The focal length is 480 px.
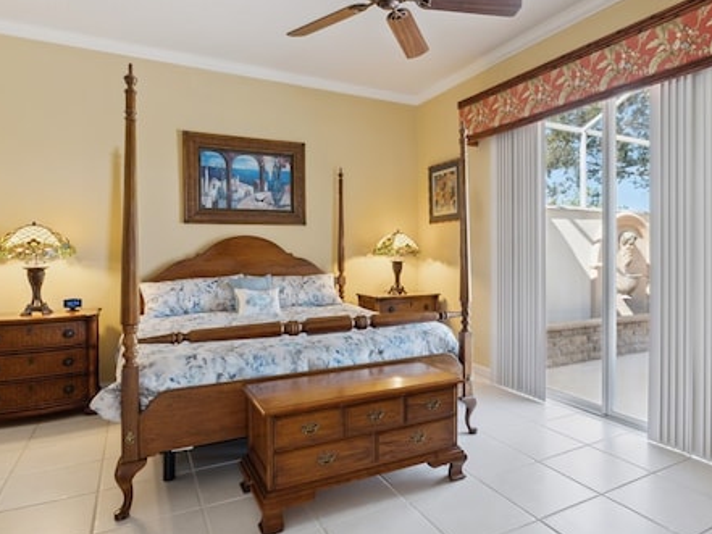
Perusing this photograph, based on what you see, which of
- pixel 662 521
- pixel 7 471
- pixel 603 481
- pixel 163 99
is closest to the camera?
pixel 662 521

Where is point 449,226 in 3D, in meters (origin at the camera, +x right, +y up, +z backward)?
(0.96, 0.41, -4.77)

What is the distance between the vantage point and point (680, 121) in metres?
2.58

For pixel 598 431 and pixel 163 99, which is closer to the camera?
pixel 598 431

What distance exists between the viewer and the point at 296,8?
3.43m

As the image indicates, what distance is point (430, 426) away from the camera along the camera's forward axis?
8.22 ft

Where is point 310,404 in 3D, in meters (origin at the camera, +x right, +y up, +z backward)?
(-0.20, -0.62, -2.22)

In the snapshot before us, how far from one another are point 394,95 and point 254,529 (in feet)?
14.4

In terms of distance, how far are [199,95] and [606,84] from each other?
342cm

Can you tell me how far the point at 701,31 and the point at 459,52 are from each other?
2071 millimetres

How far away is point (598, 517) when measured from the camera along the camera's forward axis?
2.11 metres

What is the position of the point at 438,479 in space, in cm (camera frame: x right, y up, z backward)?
(45, -114, -256)

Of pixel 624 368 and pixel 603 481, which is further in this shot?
pixel 624 368

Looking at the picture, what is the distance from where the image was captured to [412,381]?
98.5 inches

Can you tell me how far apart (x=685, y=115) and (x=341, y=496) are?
2831mm

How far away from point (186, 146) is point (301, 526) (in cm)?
338

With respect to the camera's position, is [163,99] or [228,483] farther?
[163,99]

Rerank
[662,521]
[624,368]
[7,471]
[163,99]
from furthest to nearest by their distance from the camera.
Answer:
[163,99] → [624,368] → [7,471] → [662,521]

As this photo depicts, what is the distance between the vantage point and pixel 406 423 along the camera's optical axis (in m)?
2.45

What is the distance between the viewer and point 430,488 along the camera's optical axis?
2.48m

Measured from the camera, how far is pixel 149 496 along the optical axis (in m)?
2.57

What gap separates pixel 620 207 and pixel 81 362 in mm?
4099

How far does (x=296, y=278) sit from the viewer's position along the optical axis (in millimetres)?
4541
